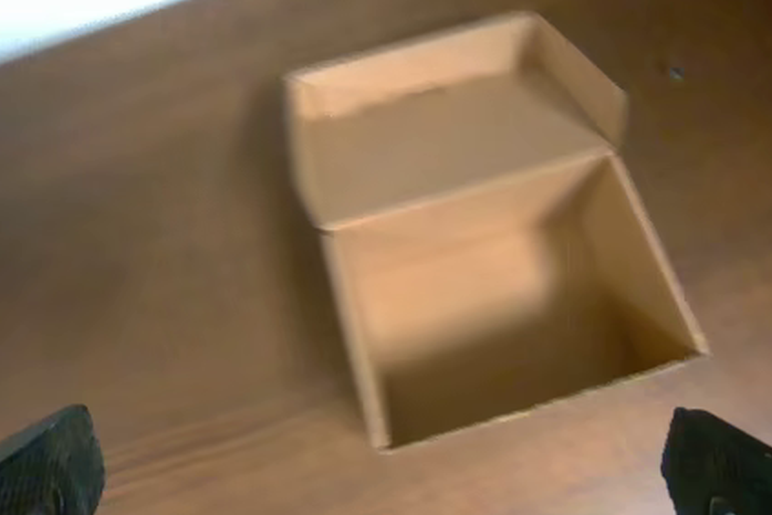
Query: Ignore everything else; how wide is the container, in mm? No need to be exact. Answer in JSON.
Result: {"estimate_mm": 196}
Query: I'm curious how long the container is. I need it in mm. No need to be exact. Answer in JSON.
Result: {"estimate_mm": 278}
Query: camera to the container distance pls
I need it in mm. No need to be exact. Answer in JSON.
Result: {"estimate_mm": 447}
